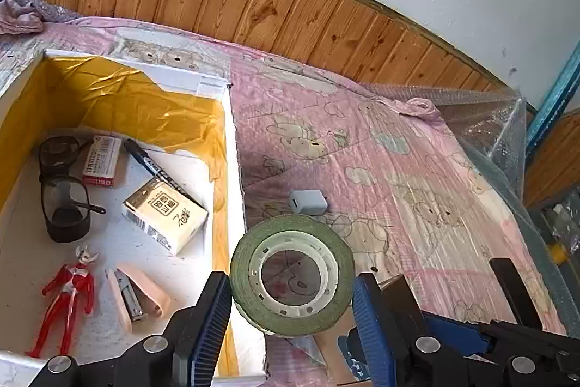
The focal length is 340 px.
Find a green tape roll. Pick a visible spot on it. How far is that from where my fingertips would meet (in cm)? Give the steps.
Where the fingertips would meet: at (290, 280), depth ≈ 13.1 cm
Green tape roll: at (280, 233), depth ≈ 12.9 cm
Ahead = object depth - fingertip depth = 12.9 - 13.1 = -0.2 cm
Right of the fingertips ≈ -0.4 cm
Down from the fingertips ≈ -1.9 cm
Distance = √(ahead² + right² + down²) = √((-0.2)² + (-0.4)² + (-1.9)²) = 2.0 cm
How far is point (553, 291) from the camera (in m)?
0.602
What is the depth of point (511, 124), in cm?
91.5
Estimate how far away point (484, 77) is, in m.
0.840
